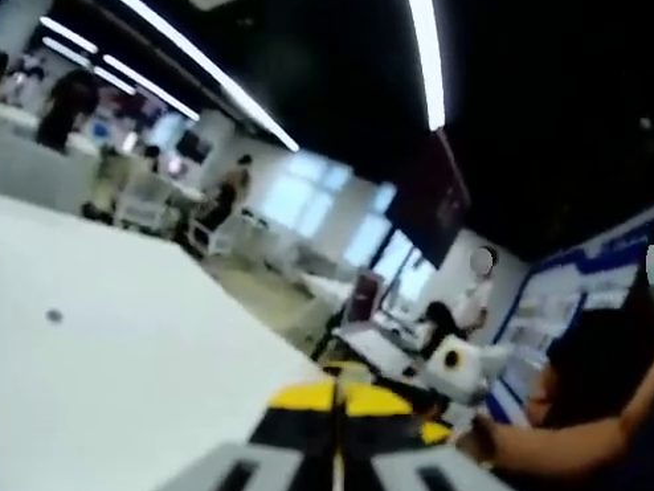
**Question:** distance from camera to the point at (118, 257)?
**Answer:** Looks like 0.70 meters.

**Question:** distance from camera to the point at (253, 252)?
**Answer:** Looks like 4.52 meters.

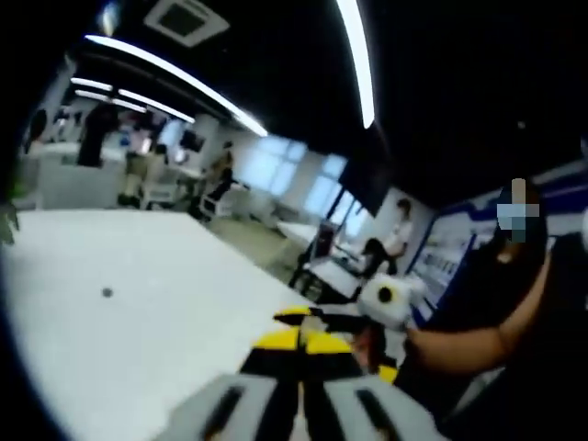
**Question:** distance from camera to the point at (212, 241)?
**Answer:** Looks like 0.93 meters.

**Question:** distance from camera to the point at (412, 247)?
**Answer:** Looks like 3.71 meters.

